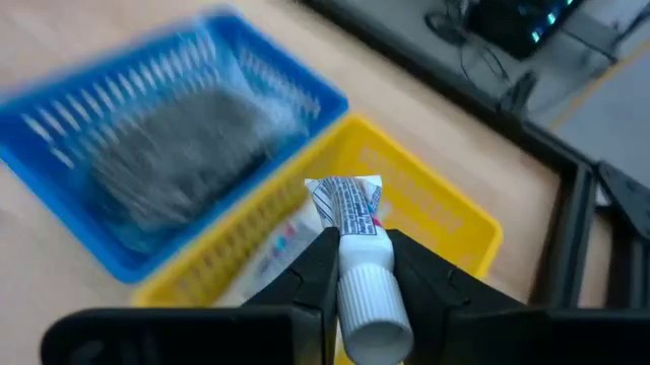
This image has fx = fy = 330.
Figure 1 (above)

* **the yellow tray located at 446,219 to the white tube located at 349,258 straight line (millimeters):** 133
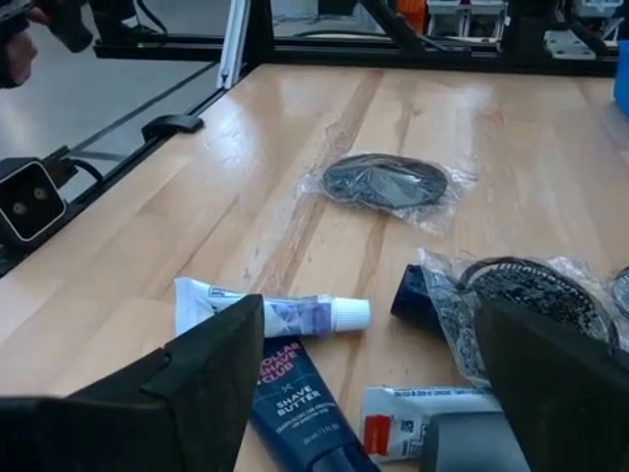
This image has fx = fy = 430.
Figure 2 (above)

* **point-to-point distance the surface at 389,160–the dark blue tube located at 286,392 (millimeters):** 212
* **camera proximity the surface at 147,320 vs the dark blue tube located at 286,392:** dark blue tube located at 286,392
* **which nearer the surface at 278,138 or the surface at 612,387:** surface at 612,387
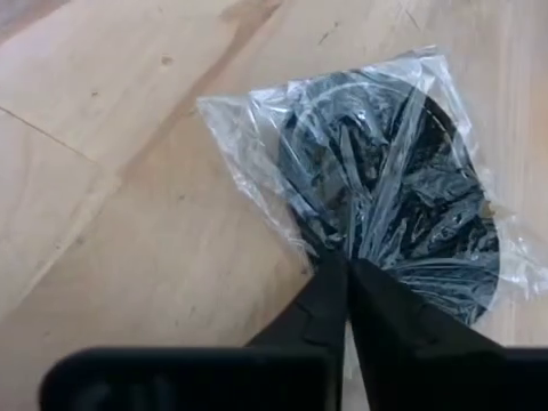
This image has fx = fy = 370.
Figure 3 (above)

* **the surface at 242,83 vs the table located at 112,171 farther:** surface at 242,83
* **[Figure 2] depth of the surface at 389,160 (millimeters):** 331
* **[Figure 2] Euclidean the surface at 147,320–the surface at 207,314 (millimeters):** 47
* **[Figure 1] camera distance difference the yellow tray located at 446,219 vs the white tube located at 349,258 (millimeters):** 115
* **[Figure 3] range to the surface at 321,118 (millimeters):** 112
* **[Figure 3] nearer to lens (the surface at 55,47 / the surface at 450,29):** surface at 55,47
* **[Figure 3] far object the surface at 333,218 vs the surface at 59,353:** surface at 333,218
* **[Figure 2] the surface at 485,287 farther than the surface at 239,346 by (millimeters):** 111
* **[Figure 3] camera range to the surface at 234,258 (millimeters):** 90
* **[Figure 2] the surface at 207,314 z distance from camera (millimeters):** 207
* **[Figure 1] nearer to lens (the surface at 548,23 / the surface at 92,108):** surface at 92,108
